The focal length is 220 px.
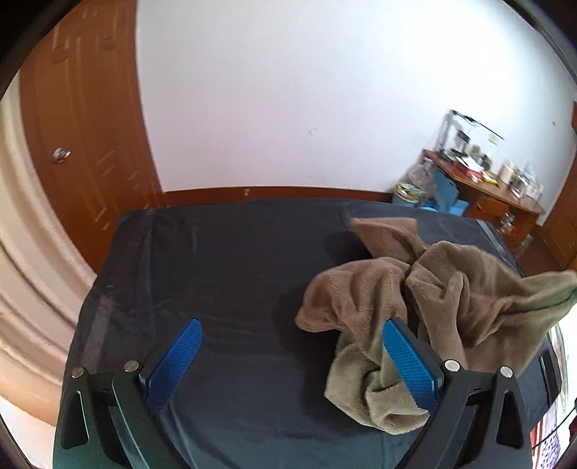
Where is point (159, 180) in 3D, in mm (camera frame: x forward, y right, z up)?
(1500, -1045, 542)

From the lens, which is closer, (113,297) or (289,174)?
(113,297)

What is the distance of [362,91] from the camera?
1098 mm

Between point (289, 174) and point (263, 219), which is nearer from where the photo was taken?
point (263, 219)

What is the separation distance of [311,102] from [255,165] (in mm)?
608

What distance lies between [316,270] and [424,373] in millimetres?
328

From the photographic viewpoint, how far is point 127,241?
16.71 inches

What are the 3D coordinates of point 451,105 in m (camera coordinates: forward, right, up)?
(1.038, 1.208, 1.060)

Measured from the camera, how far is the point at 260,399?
23.6 cm

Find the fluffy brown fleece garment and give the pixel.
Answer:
(441, 321)

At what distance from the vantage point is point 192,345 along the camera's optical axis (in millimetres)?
93

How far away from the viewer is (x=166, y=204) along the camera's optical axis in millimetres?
1644

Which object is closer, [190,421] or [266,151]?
[190,421]

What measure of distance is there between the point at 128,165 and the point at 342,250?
1.40 metres

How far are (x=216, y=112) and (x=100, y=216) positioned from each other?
3.146 ft

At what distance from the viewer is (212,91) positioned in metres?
1.08

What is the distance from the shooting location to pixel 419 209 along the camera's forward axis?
21.36 inches

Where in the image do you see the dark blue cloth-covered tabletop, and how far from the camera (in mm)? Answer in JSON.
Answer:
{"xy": [223, 274], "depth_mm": 376}

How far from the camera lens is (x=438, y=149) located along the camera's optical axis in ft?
4.34
